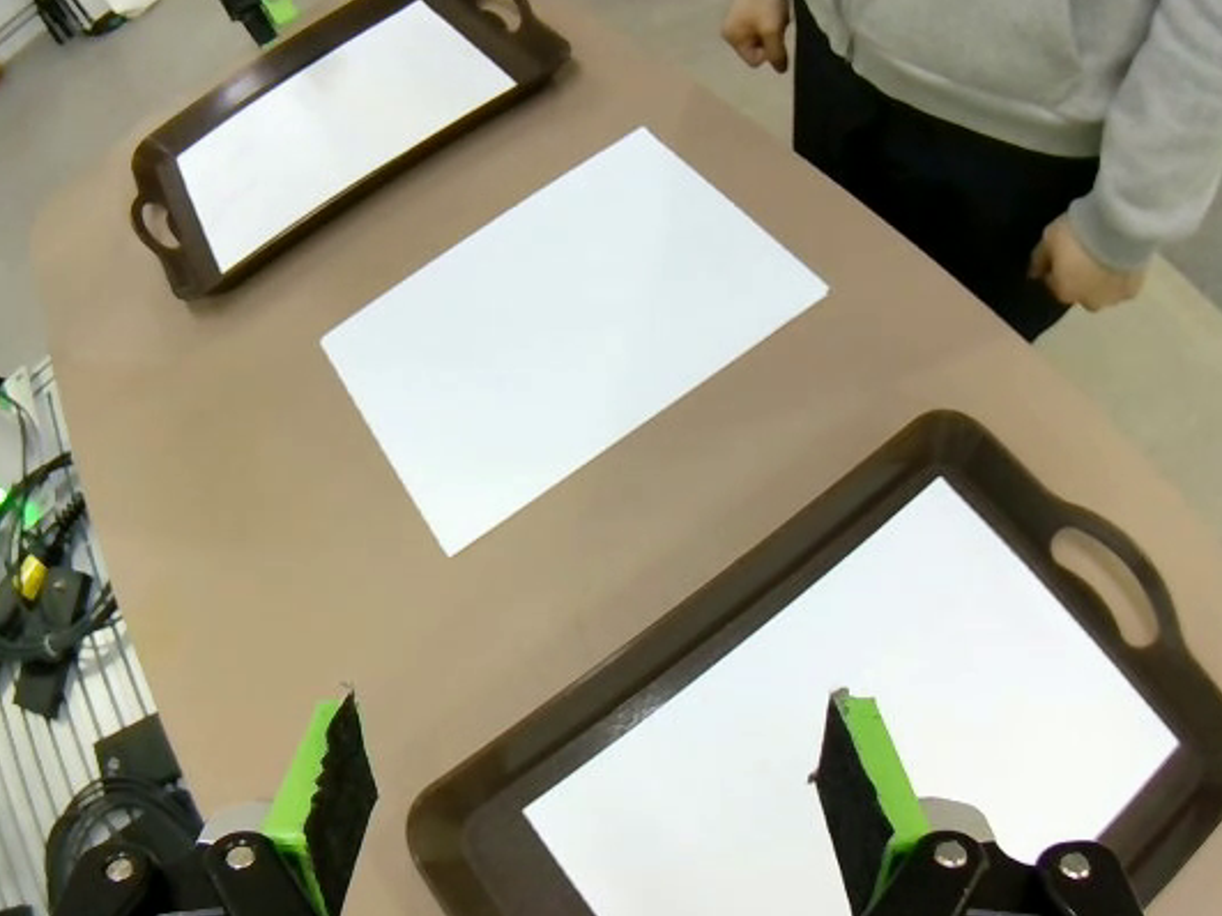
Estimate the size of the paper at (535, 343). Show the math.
Real size: about 29.6 cm
Endpoints: (385, 447), (736, 206)
Size in the image = sqrt((736 - 385)^2 + (447 - 206)^2) = 426 px
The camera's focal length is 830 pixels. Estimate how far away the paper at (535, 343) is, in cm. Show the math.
Distance from the camera = focal length * real size / size in the image = 830 * 29.6 / 426 = 57.7 cm
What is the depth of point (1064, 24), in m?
0.43
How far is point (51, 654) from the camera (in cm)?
66.4
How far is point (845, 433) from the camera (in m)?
0.48
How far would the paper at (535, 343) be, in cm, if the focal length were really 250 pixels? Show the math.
Distance from the camera = focal length * real size / size in the image = 250 * 29.6 / 426 = 17.4 cm
